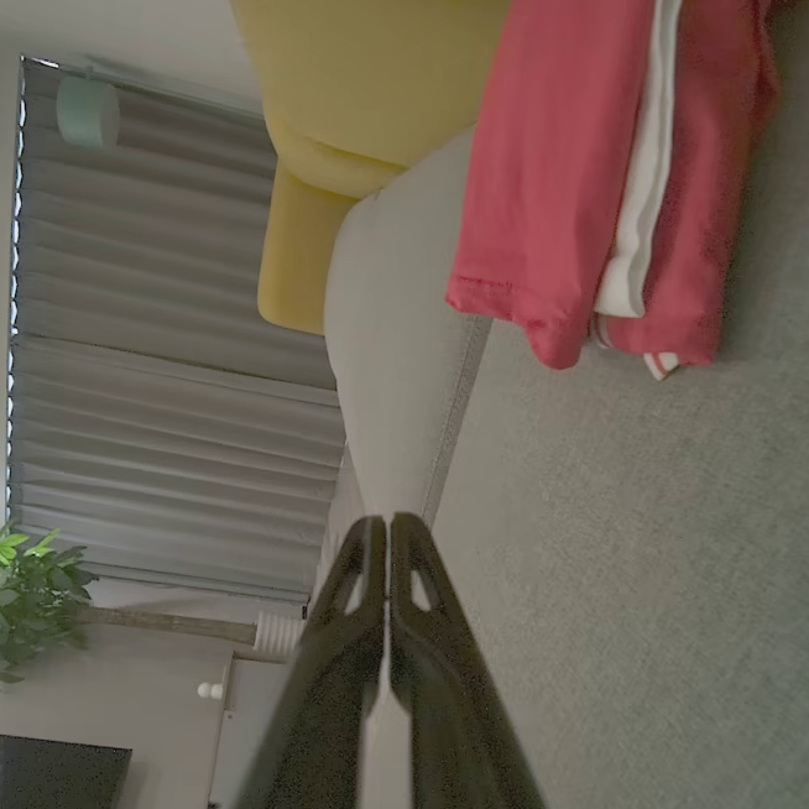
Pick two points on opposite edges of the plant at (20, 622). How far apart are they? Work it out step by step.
Actual span ≈ 71.0 cm
Opposite edges: (13, 681), (30, 547)
Span in pixels = sqrt((30 - 13)^2 + (681 - 547)^2) = 135 px
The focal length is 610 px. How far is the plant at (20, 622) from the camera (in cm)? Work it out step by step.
Distance = focal length * actual span / span in pixels = 610 * 71.0 / 135 = 320.8 cm
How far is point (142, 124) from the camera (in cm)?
318.3
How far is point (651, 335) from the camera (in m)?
0.19
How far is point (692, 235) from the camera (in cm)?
17.1
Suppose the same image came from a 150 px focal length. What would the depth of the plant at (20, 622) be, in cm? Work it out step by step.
Distance = focal length * actual span / span in pixels = 150 * 71.0 / 135 = 78.9 cm
